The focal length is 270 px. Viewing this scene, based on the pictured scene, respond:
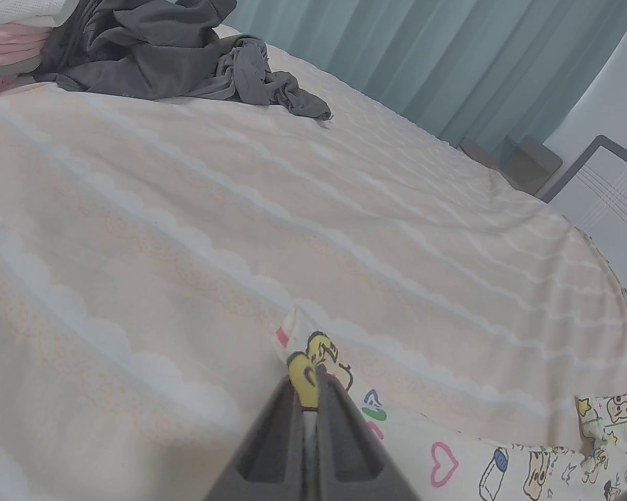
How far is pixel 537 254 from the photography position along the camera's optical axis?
16.53 inches

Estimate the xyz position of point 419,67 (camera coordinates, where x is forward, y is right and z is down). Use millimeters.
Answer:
(978, 463, -785)

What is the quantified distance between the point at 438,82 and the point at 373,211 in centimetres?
110.6

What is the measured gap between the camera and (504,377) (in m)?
0.203

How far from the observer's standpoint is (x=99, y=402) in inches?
3.41

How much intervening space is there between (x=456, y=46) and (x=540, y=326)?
3.869 feet

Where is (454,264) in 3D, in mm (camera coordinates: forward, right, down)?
(298, 166, 17)

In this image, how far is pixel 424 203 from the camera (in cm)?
37.8

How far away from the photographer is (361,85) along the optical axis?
3.514ft

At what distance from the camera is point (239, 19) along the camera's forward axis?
921mm

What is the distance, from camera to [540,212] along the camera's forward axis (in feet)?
1.746

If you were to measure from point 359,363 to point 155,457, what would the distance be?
4.68 inches

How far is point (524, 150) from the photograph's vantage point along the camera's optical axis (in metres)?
1.038

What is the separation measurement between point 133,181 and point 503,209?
685 mm

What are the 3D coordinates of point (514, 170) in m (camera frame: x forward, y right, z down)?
(1.081, 0.963, -0.367)

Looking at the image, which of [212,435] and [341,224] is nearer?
[212,435]

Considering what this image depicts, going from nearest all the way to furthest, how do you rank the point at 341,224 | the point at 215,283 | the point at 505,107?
the point at 215,283 < the point at 341,224 < the point at 505,107

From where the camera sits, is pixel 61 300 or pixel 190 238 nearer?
pixel 61 300

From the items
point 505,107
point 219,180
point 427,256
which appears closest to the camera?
point 219,180

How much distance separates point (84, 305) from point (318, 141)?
331mm

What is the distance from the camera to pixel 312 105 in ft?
1.303

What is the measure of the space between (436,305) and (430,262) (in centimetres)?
6.0

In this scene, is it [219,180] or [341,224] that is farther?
[341,224]
